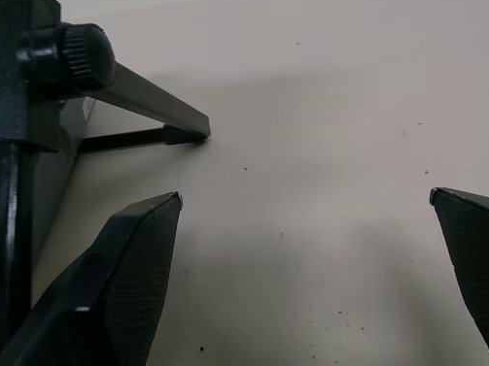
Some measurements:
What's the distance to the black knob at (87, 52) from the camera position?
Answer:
8.3 cm
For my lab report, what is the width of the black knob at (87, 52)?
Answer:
1.1 cm
